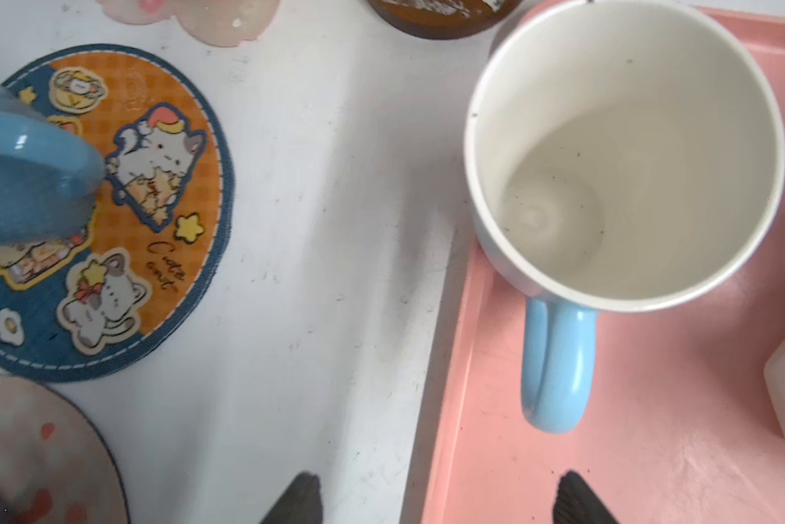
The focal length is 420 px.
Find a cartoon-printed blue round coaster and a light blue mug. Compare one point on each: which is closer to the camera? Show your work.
Cartoon-printed blue round coaster: pixel (63, 307), depth ≈ 23.0 cm
Light blue mug: pixel (610, 100), depth ≈ 15.3 cm
Comparison: 15.3 < 23.0
Closer to the camera: light blue mug
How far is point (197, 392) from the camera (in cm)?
22.0
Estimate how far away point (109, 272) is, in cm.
23.1
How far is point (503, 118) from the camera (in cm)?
14.2
